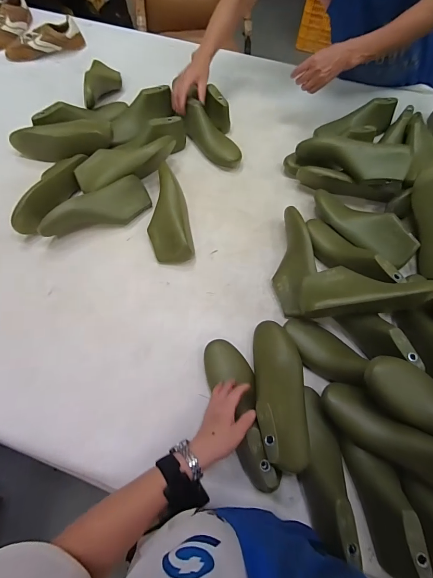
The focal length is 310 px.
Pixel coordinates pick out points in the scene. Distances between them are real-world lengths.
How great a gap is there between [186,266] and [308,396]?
37.8 cm

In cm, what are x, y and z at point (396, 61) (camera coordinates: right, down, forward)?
(52.9, -66.9, 92.3)

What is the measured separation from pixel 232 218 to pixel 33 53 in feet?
3.093

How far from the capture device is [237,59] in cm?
105.4

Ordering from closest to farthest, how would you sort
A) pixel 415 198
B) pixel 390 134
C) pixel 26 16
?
pixel 415 198 < pixel 390 134 < pixel 26 16

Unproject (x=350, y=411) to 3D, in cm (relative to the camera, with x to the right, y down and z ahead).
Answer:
(22.7, 20.7, 53.1)

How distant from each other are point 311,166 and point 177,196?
35.2 centimetres

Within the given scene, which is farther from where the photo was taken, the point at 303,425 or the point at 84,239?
the point at 84,239

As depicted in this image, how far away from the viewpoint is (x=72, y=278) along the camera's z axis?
2.317 feet

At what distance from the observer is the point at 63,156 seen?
83.1 cm

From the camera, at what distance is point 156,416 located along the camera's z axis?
58.6 centimetres

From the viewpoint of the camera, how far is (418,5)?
0.736 meters

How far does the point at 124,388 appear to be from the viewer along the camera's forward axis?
0.607 metres

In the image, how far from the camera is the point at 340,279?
2.029 feet

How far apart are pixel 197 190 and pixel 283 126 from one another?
1.177ft

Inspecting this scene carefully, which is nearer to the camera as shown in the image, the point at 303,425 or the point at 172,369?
the point at 303,425

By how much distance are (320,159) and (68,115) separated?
67.7 cm

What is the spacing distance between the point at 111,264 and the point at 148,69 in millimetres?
1102

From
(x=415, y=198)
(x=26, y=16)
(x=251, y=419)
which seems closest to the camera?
(x=251, y=419)

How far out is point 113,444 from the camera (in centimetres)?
56.0

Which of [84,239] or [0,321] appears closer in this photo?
[0,321]

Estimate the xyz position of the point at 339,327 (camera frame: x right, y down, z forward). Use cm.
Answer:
(25.7, 8.0, 65.6)

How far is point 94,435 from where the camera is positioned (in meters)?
0.564
